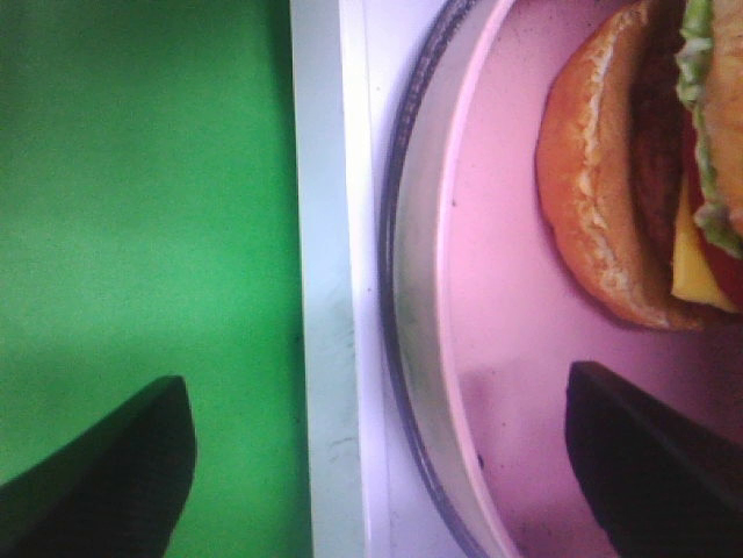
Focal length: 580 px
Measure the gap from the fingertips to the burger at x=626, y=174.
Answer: That's about 107 mm.
